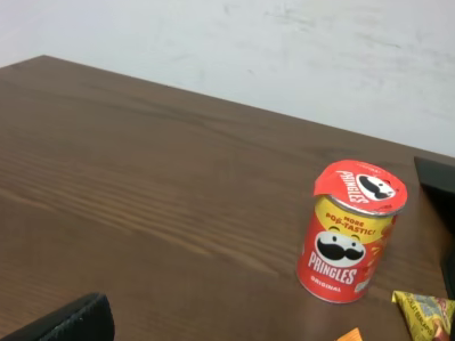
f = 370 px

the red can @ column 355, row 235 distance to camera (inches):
10.1
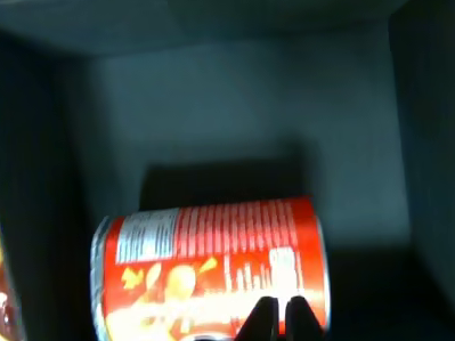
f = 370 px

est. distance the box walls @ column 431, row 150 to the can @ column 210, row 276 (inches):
4.8
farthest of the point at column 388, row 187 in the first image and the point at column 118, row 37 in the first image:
point at column 118, row 37 in the first image
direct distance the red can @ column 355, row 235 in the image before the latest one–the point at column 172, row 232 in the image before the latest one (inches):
6.9
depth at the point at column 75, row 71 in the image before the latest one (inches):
26.7
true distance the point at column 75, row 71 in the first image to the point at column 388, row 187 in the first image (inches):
23.0
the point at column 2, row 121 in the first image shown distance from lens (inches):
19.9
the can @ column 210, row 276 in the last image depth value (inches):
5.9
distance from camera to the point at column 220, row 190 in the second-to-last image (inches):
16.6
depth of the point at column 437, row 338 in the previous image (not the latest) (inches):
9.4
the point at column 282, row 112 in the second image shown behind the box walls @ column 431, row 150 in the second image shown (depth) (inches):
1.8
